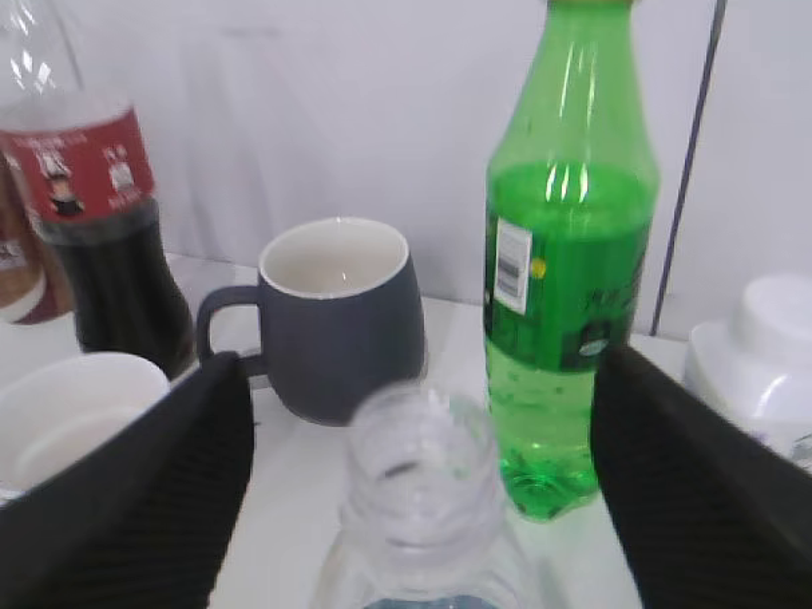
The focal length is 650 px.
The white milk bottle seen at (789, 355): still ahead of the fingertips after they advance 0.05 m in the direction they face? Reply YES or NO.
YES.
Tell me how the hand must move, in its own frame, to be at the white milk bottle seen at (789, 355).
Right: 0.127 m / down: 0.049 m / forward: 0.090 m.
